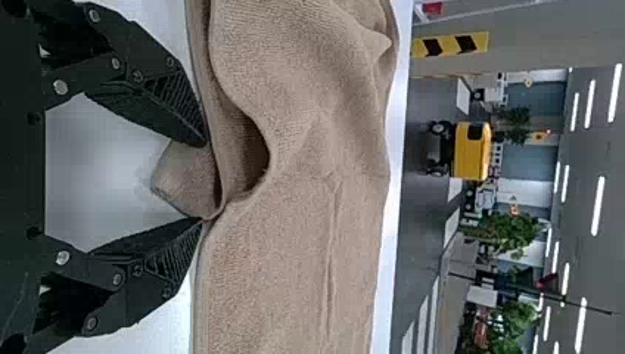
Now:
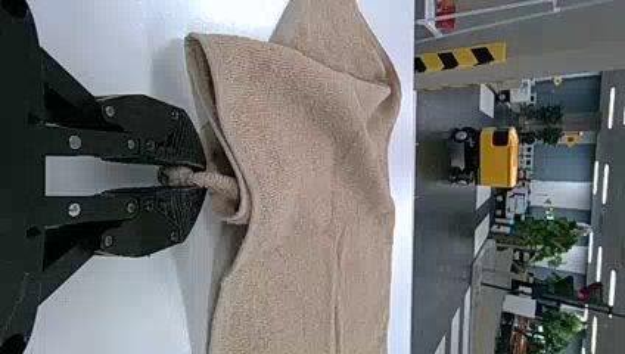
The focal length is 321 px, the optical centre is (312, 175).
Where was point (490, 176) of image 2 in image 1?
[463, 169]
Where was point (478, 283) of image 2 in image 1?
[445, 274]
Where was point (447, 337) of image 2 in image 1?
[415, 322]
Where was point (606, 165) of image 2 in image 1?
[567, 166]
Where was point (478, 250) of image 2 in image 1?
[447, 241]
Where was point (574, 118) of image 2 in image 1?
[540, 121]
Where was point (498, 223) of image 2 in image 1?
[467, 217]
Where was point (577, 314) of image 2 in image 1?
[533, 305]
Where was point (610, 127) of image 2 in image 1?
[573, 130]
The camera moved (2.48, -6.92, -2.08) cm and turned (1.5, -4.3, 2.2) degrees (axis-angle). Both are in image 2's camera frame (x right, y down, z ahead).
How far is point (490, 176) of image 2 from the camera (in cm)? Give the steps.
Match in image 1: (463, 169)
Lens distortion: small
Without the rotation = (463, 169) rotated by (-1.5, 4.3, -2.2) degrees = (493, 171)
Parallax in y = 171 - 176 = -5 px, too small to triangulate
Estimated depth ~ 414.2 cm
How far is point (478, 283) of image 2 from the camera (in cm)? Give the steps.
Match in image 1: (445, 274)
Lens distortion: small
Without the rotation = (445, 274) rotated by (-1.5, 4.3, -2.2) degrees = (480, 281)
Parallax in x = 480 - 478 = 2 px, too small to triangulate
Estimated depth ~ 629.1 cm
